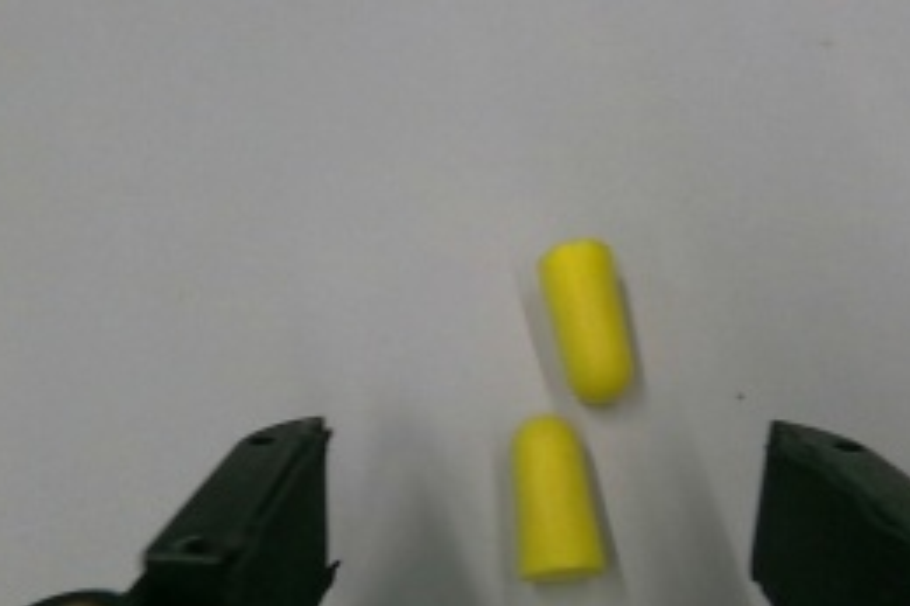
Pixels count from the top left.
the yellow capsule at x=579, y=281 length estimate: 26 mm
